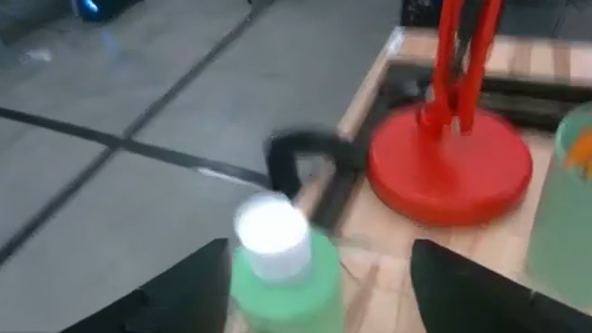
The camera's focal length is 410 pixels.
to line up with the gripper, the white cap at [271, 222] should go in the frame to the right.
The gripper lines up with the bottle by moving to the left.
